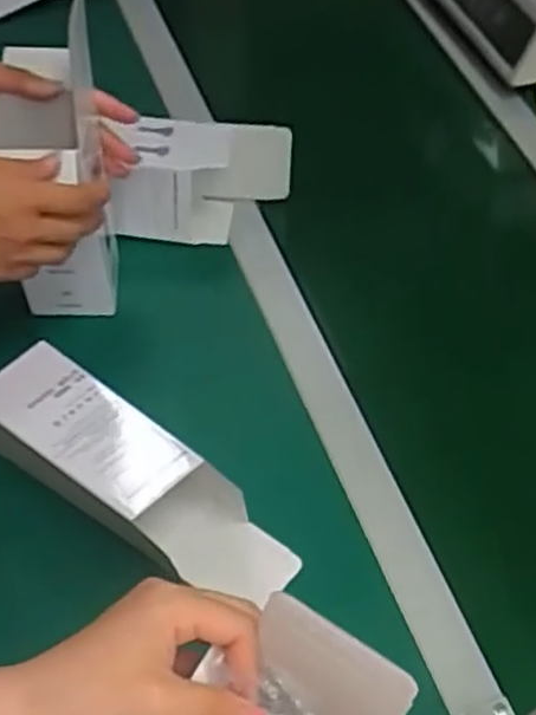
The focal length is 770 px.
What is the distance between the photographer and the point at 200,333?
762 mm

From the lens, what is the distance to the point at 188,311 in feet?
2.500

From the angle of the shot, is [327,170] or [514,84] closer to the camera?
[514,84]

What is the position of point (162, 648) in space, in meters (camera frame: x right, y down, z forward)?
(-0.044, 0.119, 0.303)

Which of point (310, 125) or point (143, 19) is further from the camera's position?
point (310, 125)

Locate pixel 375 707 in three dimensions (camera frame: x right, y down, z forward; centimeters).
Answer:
(4.4, 14.3, 29.2)

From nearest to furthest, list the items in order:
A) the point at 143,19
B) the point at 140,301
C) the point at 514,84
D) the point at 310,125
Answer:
the point at 140,301
the point at 514,84
the point at 143,19
the point at 310,125

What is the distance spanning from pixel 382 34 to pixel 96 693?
3.418 feet

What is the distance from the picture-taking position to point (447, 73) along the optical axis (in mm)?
1158

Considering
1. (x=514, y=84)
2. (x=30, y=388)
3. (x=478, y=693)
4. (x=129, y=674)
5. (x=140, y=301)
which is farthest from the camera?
(x=514, y=84)

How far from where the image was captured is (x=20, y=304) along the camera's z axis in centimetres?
70.9

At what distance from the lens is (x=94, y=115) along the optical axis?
2.193 feet

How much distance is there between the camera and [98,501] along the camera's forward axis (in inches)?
20.27

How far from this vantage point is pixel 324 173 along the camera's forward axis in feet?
4.199

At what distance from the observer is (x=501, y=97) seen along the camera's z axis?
0.977 m

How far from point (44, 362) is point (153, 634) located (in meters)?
0.326

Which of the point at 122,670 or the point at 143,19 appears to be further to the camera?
the point at 143,19

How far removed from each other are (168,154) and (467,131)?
2.007ft

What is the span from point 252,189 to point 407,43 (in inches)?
18.27

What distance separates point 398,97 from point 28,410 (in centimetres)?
82.8

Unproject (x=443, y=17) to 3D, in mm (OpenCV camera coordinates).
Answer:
(223, -411, 1074)

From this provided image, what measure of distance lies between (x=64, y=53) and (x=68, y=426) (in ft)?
0.951

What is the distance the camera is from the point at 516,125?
0.949m
